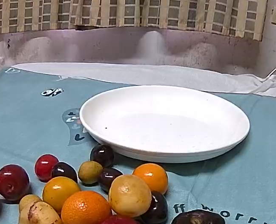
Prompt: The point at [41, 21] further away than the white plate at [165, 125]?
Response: Yes.

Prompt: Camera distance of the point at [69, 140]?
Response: 36.6 centimetres.

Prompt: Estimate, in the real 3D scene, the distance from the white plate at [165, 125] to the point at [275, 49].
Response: 97.7 centimetres.

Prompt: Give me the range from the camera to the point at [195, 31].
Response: 111.6 centimetres.

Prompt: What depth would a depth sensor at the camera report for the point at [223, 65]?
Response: 119.7 centimetres.

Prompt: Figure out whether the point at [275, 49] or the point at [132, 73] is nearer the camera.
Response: The point at [132, 73].

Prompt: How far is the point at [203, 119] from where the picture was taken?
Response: 43.4 centimetres.

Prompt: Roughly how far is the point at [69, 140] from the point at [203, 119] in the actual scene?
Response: 22.3 centimetres.

